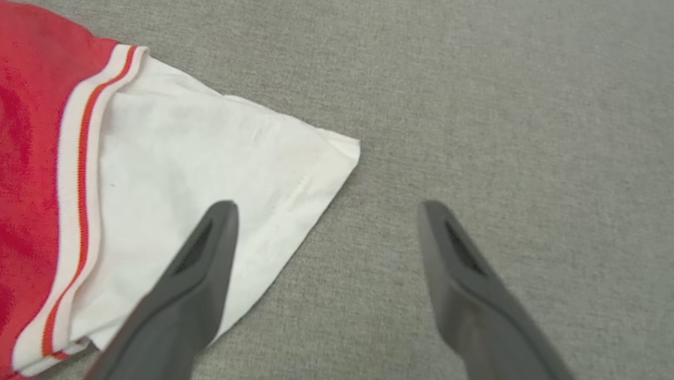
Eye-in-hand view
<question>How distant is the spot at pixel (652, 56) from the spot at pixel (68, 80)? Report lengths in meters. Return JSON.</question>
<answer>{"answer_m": 0.348}</answer>
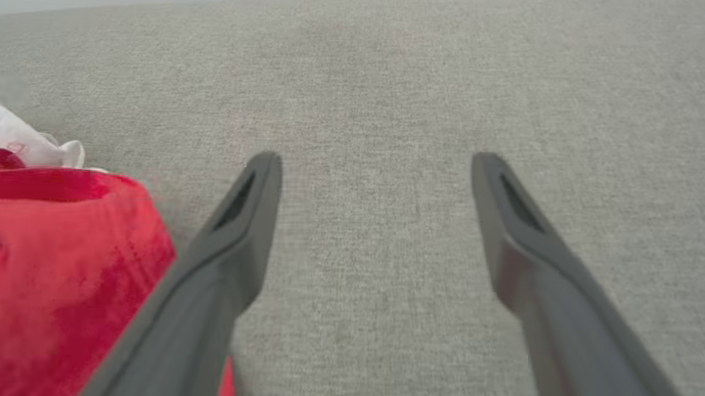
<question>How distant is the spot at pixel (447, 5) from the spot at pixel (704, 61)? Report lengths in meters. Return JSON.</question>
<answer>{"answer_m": 0.181}</answer>
